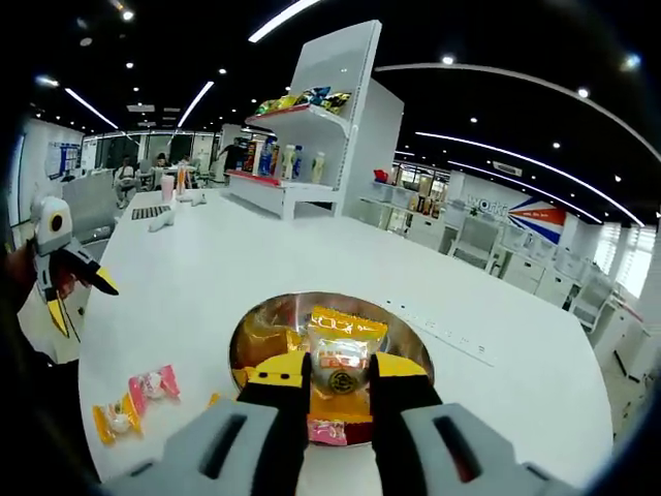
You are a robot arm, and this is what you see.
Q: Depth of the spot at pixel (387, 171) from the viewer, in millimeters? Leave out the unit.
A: 3313
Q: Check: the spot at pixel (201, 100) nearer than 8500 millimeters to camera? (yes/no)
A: Yes.
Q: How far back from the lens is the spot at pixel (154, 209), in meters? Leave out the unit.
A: 0.748
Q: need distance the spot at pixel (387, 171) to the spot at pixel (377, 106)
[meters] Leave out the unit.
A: 1.066
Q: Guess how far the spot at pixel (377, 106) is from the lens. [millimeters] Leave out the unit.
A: 2647
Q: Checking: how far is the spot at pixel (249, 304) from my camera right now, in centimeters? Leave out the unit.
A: 35.8
